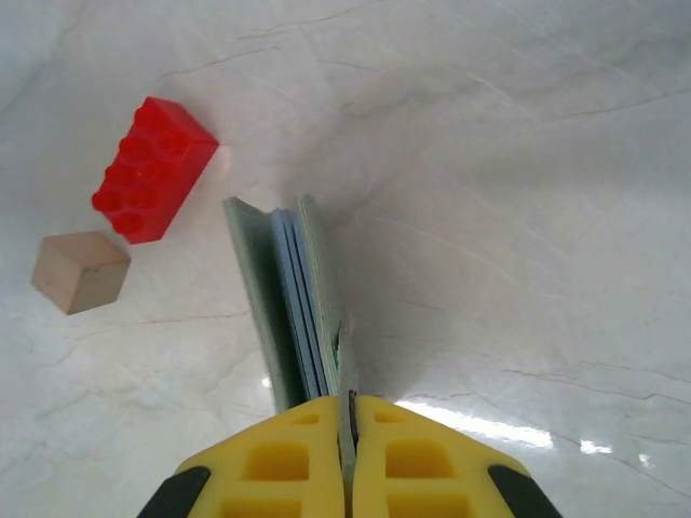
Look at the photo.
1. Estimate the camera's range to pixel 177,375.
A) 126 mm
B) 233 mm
B
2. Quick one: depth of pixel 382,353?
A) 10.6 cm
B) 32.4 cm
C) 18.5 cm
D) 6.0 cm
C
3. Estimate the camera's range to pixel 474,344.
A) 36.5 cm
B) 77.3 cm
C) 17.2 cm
C
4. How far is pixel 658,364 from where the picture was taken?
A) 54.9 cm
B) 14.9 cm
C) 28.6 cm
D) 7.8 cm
B
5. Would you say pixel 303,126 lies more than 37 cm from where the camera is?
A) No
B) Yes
A
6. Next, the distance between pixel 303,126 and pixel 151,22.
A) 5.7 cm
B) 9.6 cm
B
